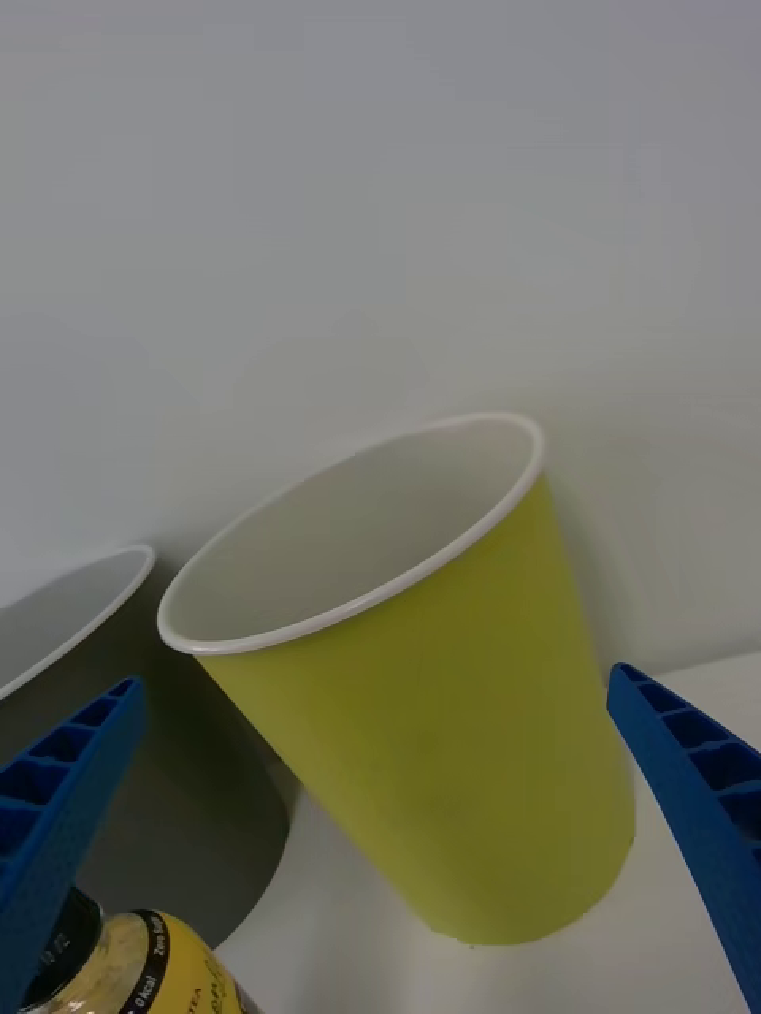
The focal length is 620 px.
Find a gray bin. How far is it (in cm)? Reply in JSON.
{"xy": [206, 824], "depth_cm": 38.0}
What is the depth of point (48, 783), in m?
0.113
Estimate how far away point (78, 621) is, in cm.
46.2
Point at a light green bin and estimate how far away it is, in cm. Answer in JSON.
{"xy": [462, 761], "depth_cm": 26.0}
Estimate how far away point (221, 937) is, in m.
0.394
